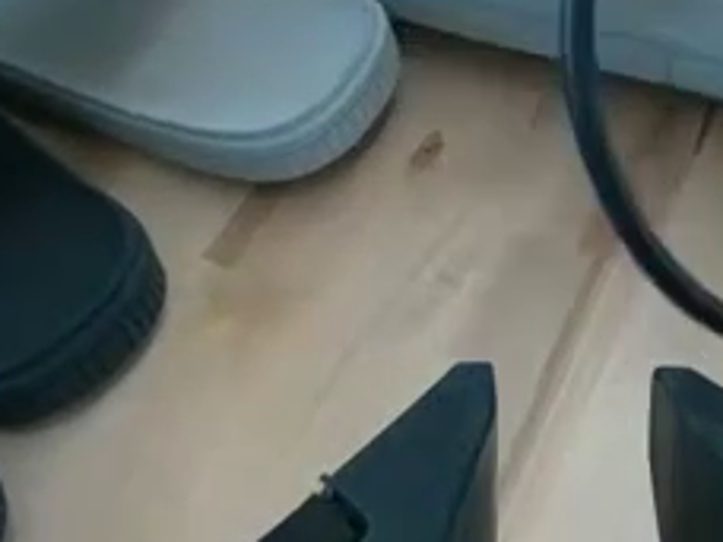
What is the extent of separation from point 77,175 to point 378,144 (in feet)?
0.32

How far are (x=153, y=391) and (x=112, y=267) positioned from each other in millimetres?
37

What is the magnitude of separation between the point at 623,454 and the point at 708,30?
131 millimetres

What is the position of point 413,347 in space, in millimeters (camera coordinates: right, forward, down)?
(16, 302, 22)

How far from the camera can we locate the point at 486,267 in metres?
0.31

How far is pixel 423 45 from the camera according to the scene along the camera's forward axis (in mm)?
374

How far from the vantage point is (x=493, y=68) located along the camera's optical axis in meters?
0.36

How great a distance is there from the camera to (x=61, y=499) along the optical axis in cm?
29.1

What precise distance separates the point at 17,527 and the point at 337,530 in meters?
0.24

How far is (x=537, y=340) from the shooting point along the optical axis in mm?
297

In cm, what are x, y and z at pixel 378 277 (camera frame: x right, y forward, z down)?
(0.6, 31.8, 0.2)

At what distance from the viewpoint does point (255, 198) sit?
1.125ft

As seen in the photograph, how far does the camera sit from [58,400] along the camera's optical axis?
29.6 centimetres

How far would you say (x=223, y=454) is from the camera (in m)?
0.29

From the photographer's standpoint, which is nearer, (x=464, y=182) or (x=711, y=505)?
(x=711, y=505)

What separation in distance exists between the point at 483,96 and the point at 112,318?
147mm

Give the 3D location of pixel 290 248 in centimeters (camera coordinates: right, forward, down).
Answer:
(-2.1, 32.9, -0.7)

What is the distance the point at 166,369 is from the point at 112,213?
0.05 metres

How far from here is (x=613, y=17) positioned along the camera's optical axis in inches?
12.25

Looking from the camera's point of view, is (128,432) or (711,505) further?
(128,432)

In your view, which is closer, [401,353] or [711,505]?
[711,505]
